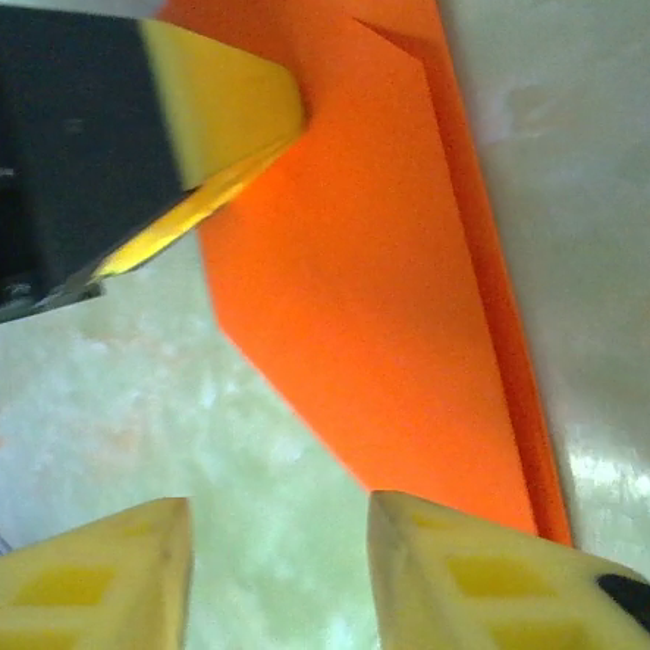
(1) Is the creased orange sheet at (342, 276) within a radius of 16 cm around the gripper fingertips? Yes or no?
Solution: yes
